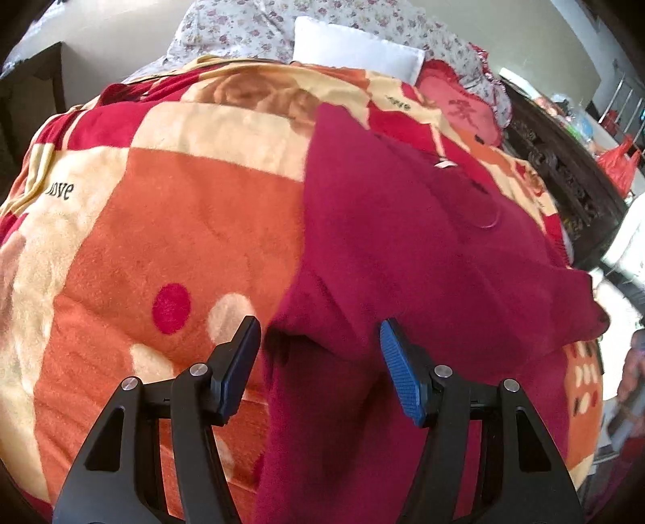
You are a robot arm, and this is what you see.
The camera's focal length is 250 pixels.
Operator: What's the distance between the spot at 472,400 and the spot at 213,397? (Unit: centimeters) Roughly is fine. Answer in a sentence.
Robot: The estimated distance from the spot at 213,397 to the spot at 472,400 is 9cm.
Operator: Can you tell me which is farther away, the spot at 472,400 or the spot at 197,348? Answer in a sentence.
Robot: Comparing the spot at 197,348 and the spot at 472,400, the more distant object is the spot at 197,348.
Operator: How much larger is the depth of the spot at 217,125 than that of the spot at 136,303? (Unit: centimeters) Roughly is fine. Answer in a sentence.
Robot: The offset in depth of the spot at 217,125 relative to the spot at 136,303 is 5cm.
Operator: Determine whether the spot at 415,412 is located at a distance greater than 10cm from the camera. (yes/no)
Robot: no
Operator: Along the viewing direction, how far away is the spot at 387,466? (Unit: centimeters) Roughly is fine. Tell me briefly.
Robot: The spot at 387,466 sits 10cm from the camera.
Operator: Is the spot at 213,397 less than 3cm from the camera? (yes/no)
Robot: no
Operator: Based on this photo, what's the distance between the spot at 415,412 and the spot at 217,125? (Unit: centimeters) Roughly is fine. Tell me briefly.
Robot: Straight-line distance, the spot at 415,412 to the spot at 217,125: 23cm.
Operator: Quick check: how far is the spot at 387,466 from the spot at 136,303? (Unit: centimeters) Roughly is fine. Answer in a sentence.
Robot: The straight-line distance between the spot at 387,466 and the spot at 136,303 is 18cm.
